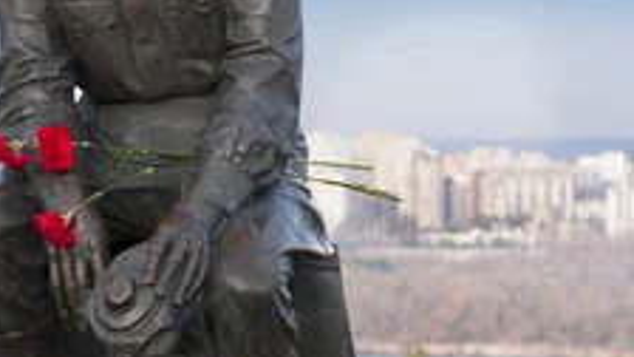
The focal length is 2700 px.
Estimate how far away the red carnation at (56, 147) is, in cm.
510.5
